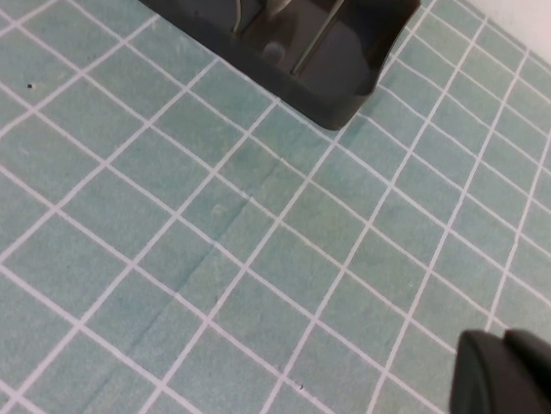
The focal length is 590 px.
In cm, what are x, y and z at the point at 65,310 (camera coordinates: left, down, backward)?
(9.9, 4.9, -27.8)

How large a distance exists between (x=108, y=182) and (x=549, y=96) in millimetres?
400

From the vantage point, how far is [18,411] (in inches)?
9.91

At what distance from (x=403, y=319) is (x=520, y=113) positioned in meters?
0.244

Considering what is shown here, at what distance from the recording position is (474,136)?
1.512ft

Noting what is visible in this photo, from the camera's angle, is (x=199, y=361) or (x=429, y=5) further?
(x=429, y=5)

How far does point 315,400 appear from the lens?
304mm

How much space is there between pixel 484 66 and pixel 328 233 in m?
0.252

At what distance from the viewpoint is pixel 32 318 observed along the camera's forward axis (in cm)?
27.1

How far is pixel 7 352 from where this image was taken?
0.856ft

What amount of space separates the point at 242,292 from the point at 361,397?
84 millimetres

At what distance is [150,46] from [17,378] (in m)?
0.216

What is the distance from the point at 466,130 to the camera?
0.460 m

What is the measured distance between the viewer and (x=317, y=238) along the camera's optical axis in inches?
13.88

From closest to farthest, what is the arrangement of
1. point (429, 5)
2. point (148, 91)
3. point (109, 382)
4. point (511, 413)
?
point (511, 413) → point (109, 382) → point (148, 91) → point (429, 5)

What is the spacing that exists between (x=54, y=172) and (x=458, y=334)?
0.822 feet

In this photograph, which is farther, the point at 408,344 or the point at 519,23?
the point at 519,23

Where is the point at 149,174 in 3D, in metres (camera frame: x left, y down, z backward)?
(0.070, -0.018, -0.331)

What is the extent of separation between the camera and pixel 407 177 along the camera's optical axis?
1.342ft

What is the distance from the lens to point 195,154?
1.144 feet

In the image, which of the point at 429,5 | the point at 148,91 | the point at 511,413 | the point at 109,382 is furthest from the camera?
the point at 429,5

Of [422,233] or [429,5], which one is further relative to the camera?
[429,5]

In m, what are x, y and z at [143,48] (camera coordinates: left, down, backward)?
(0.083, -0.100, -0.375)
